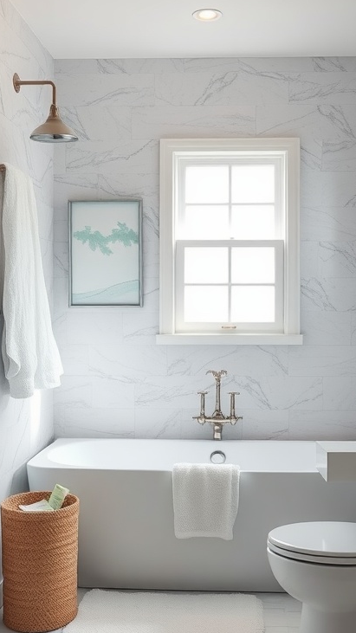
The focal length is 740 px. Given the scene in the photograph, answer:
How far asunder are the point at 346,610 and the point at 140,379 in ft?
6.13

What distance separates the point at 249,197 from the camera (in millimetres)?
4218

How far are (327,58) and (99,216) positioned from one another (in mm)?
1554

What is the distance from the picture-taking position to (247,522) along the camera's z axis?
132 inches

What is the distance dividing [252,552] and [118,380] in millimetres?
1282

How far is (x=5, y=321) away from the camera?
3.13 meters

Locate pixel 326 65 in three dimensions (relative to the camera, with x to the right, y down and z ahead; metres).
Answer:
(0.83, -1.40, 4.09)

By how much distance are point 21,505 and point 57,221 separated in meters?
1.67

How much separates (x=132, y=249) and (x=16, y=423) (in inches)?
47.2

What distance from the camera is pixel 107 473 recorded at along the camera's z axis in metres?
3.40

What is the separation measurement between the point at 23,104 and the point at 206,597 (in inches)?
97.4

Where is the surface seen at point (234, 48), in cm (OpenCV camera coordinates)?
(30, -145, 399)

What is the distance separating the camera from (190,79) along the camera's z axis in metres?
4.15

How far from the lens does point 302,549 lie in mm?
2634

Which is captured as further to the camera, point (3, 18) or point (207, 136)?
point (207, 136)

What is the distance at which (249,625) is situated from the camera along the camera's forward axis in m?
3.05

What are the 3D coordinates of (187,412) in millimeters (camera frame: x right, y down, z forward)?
(54, 540, 4166)

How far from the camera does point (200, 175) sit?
4228 millimetres

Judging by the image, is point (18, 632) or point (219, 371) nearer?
point (18, 632)

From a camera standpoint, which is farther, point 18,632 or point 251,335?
point 251,335

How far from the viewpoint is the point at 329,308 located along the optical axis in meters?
4.13
